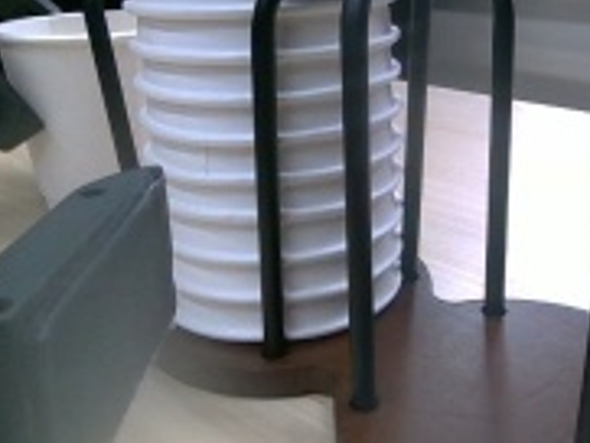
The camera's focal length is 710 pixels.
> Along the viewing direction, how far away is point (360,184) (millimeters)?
175 mm
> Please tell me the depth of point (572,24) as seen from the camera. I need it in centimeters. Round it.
148 cm
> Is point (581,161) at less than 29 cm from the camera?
nope
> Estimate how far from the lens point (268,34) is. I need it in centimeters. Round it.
18 cm
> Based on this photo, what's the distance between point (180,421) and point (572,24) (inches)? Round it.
59 in
